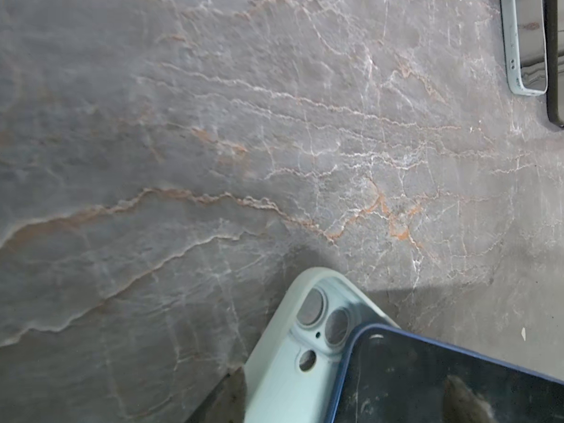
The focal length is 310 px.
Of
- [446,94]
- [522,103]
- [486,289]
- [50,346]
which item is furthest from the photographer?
[522,103]

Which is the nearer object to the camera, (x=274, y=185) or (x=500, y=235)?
(x=274, y=185)

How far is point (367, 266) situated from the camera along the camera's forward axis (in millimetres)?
145

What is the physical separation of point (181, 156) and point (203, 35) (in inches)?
1.52

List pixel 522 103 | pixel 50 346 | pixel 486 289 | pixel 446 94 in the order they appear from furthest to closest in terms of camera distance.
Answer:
pixel 522 103 → pixel 486 289 → pixel 446 94 → pixel 50 346

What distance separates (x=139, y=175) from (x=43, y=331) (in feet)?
0.137

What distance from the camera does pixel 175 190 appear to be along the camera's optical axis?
104 mm

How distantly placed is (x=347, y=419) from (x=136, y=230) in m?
0.099

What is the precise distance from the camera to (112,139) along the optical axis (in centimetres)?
9.6

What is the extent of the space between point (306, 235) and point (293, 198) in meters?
0.015

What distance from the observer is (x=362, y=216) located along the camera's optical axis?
0.144 meters

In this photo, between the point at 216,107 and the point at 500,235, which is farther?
the point at 500,235

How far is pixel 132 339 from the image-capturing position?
9.7 cm

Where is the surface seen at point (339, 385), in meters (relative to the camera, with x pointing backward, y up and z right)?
(-0.120, -0.063, 0.023)

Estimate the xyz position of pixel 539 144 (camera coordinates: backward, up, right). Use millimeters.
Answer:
(-273, 63, 259)

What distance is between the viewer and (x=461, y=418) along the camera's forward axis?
69 mm

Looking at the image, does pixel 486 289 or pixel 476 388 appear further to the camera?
pixel 486 289

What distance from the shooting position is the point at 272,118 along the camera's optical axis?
0.121 meters

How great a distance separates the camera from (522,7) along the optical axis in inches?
9.12

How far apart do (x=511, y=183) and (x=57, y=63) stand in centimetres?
29.0

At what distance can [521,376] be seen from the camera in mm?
127

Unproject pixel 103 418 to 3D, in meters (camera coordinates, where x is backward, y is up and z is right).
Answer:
(-0.094, -0.051, -0.046)

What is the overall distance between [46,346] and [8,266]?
2.0 centimetres
